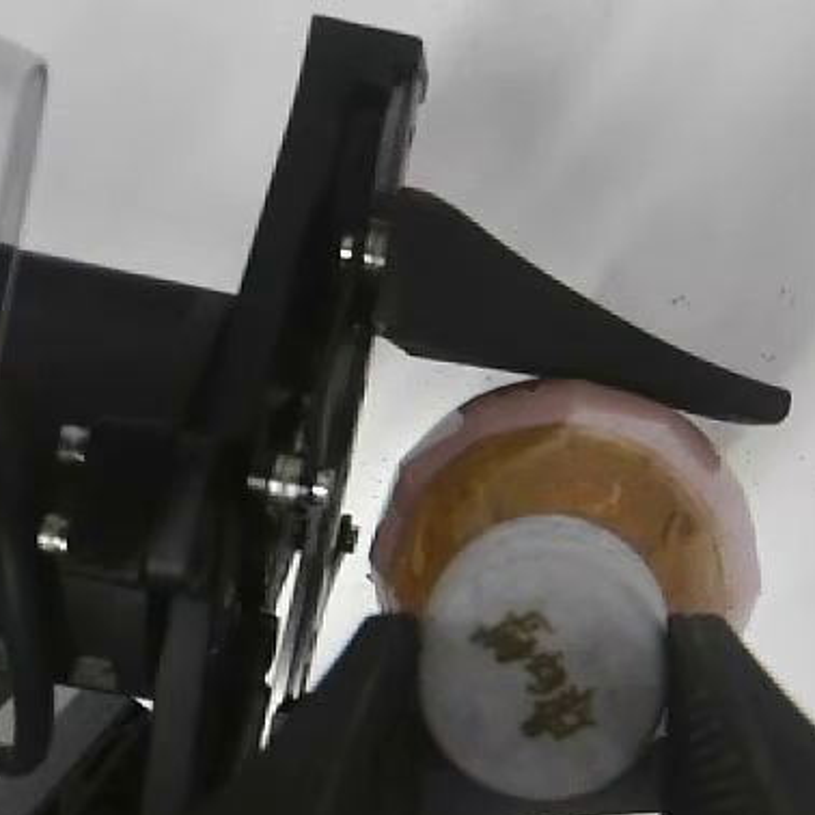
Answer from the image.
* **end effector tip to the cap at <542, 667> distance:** 0.020m
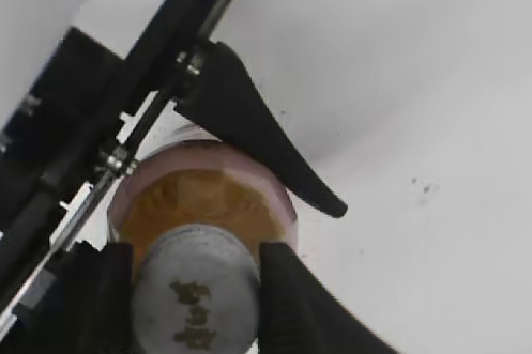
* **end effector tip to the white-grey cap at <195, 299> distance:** 0.014m
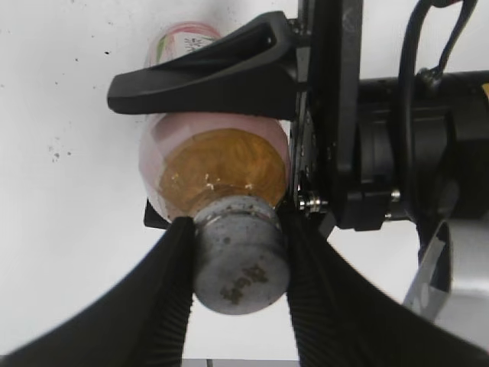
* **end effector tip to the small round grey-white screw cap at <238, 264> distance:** 0.019m
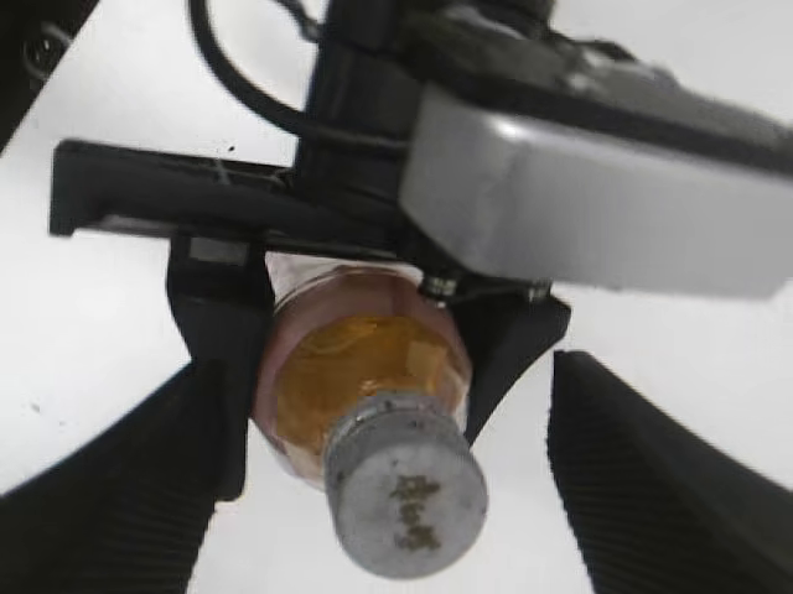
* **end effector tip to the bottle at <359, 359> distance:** 0.025m
